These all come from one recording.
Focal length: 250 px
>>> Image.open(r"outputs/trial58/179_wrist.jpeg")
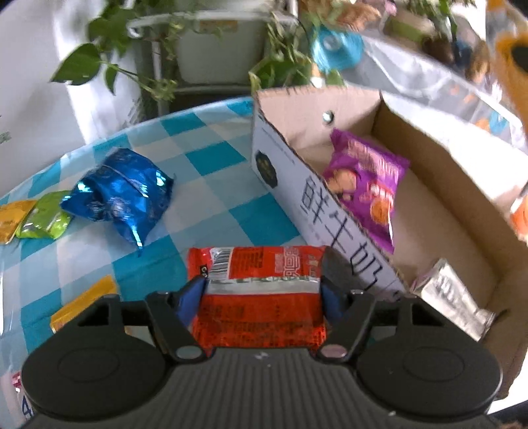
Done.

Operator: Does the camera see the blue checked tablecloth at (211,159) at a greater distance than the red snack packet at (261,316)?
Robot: yes
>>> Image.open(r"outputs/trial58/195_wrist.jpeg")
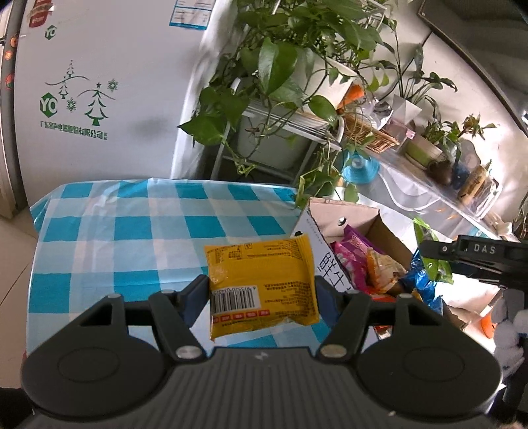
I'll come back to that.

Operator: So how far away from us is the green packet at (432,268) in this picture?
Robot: 198 mm
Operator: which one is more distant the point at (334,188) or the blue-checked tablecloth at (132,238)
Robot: the point at (334,188)
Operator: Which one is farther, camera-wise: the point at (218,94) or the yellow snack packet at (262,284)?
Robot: the point at (218,94)
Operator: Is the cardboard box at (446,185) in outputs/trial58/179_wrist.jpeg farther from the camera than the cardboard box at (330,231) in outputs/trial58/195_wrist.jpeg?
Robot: no
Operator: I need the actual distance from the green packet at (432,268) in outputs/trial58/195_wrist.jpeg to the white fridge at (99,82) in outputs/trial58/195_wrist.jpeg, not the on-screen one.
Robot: 570 mm
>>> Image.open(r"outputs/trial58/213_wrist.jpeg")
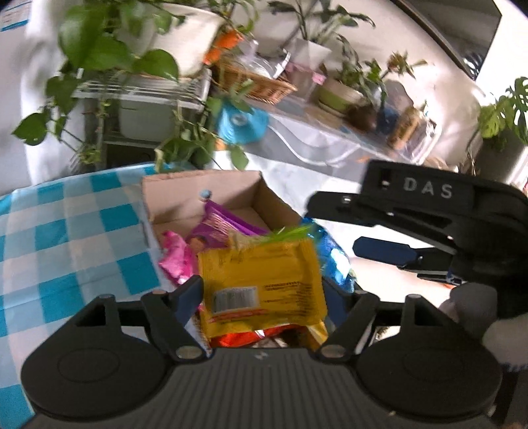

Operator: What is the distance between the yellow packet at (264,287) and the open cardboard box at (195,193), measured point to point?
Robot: 223 mm
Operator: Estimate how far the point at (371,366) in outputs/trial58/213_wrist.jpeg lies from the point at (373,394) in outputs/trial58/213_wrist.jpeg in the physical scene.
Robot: 10 mm
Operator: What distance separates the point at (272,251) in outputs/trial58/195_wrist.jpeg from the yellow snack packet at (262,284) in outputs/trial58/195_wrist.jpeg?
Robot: 24 mm
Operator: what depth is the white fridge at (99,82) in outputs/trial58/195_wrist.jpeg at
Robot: 324 mm
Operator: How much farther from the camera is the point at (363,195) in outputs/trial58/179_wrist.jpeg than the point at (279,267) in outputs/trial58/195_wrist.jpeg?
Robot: 44 mm
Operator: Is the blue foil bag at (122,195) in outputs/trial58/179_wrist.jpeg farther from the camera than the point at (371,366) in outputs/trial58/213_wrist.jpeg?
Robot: yes
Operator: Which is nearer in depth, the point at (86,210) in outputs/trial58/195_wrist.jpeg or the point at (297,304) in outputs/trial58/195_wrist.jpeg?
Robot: the point at (297,304) in outputs/trial58/195_wrist.jpeg
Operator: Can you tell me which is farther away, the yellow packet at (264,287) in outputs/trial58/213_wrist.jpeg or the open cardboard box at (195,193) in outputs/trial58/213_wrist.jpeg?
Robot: the open cardboard box
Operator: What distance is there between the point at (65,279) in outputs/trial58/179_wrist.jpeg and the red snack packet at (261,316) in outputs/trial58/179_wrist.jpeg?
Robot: 171 mm
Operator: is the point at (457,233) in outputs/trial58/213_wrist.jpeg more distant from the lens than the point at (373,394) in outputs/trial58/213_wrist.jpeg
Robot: yes
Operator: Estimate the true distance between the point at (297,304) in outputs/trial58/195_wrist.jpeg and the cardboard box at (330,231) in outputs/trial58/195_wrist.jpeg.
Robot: 314 mm
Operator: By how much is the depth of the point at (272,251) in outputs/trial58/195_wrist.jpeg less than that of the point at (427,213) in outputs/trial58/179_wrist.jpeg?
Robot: 76 mm
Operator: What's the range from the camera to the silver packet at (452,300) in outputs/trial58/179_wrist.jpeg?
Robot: 138 mm
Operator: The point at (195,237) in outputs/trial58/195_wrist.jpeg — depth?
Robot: 349 mm
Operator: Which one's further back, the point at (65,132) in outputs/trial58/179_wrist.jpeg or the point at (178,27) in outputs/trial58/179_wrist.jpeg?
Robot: the point at (65,132) in outputs/trial58/179_wrist.jpeg
